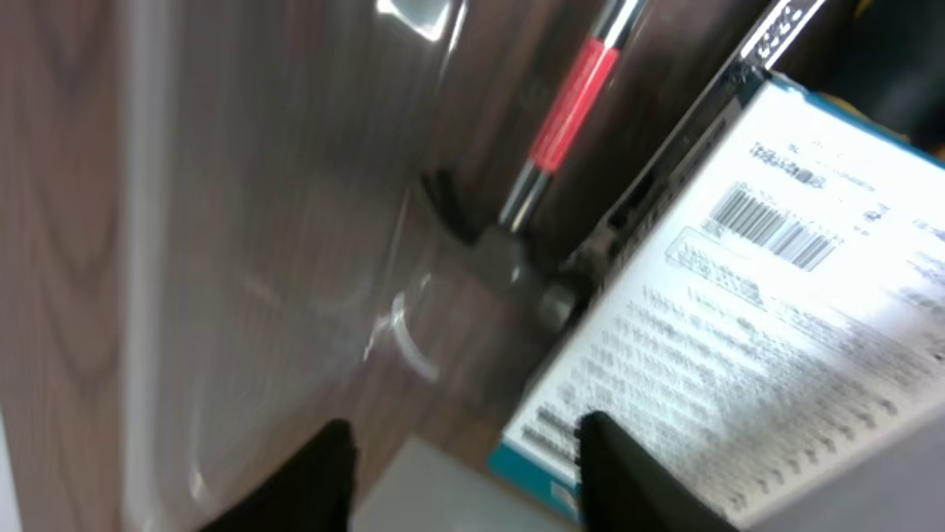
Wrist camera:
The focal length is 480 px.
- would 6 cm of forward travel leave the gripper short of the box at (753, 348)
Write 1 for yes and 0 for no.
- 0
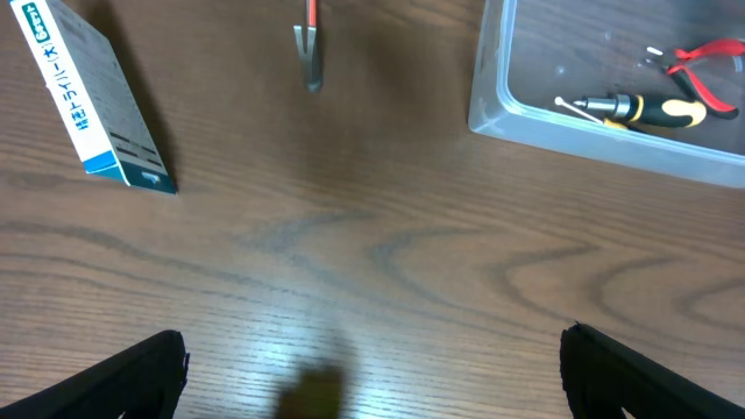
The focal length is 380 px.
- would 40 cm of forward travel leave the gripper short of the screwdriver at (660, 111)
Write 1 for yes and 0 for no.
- 0
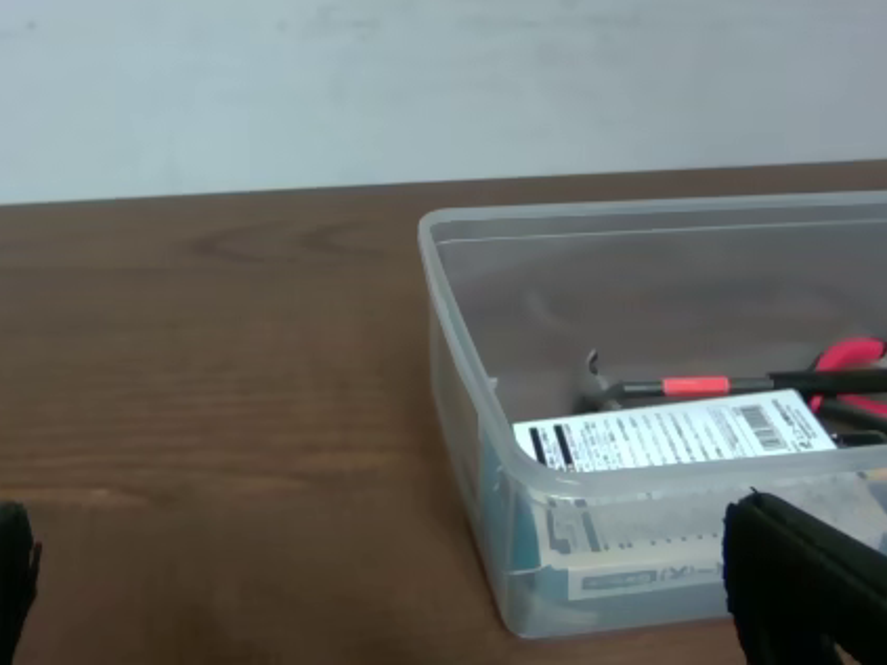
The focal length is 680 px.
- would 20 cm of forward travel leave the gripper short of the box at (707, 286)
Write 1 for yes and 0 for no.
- 1
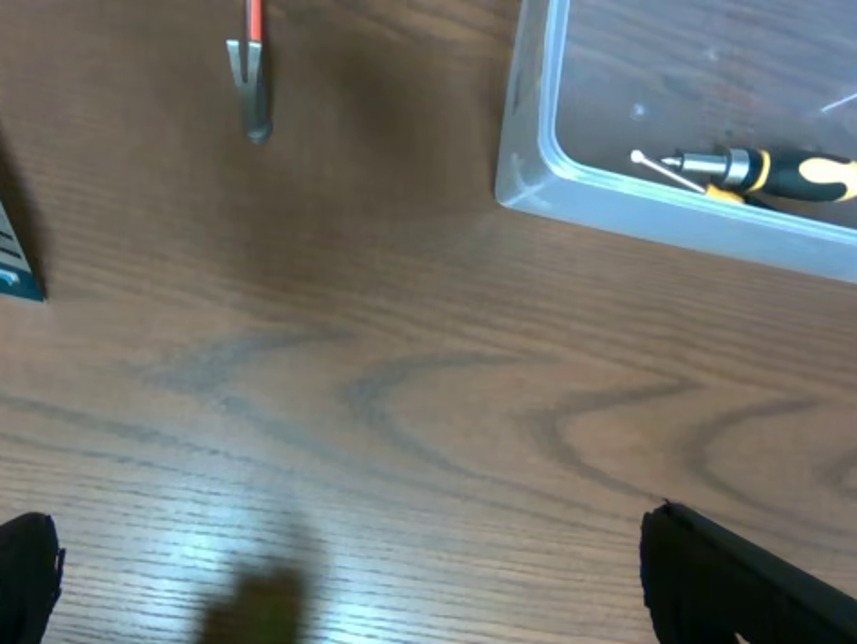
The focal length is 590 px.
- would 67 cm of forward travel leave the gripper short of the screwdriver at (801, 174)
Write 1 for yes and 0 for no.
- 0
